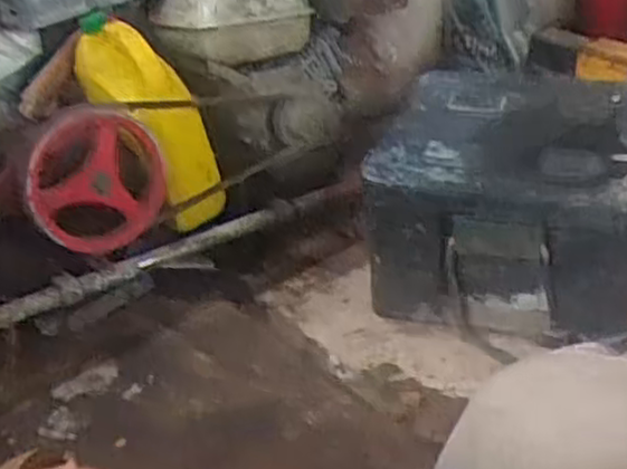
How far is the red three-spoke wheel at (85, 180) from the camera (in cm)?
109.7
